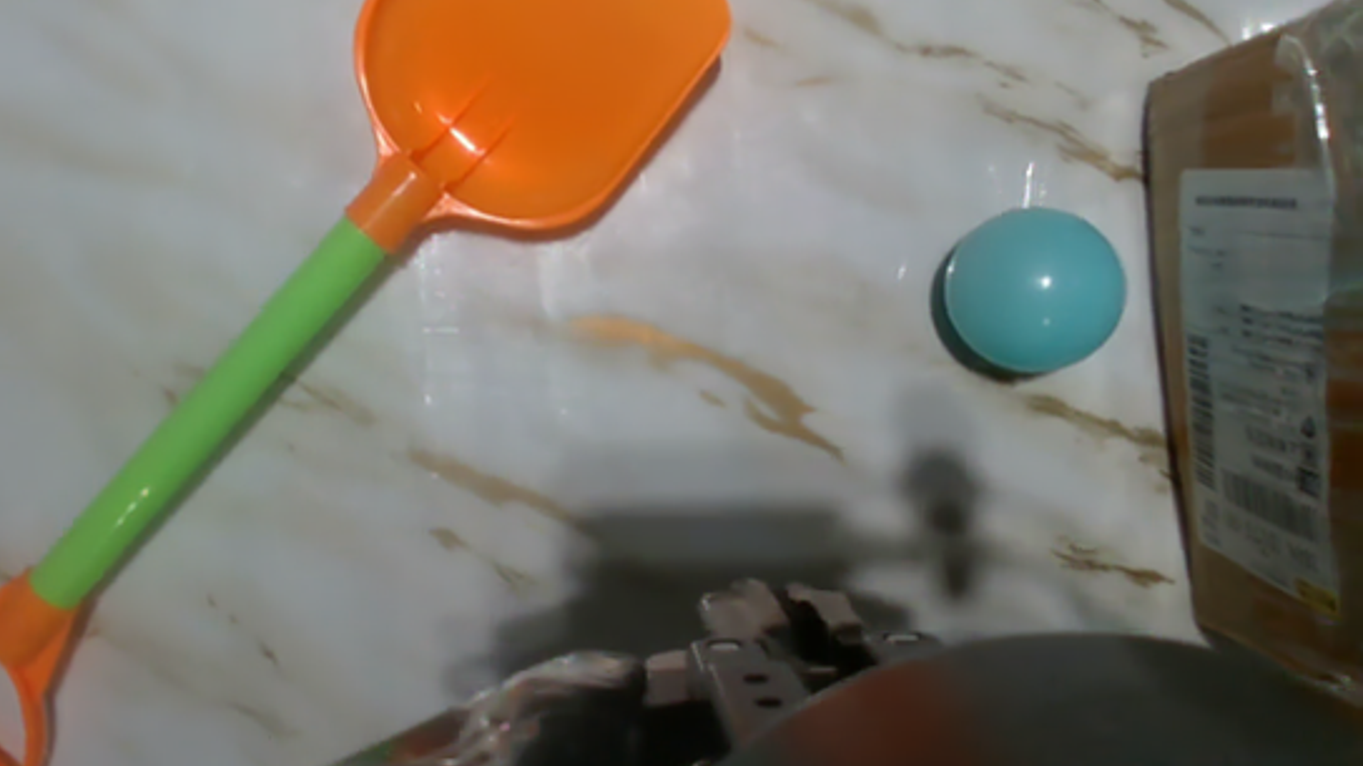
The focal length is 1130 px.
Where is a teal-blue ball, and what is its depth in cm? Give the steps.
Pixel: (1037, 292)
Endpoints: (998, 216), (1071, 363)
Span in pixels = sqrt((1071 - 998)^2 + (363 - 216)^2) = 164 px
True span: about 5.3 cm
Distance from the camera = focal length * true span / span in pixels = 1130 * 5.3 / 164 = 36.5 cm
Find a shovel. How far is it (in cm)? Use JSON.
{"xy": [545, 21], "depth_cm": 38.8}
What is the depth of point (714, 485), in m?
0.413
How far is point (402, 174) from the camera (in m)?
0.376
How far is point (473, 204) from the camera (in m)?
0.391
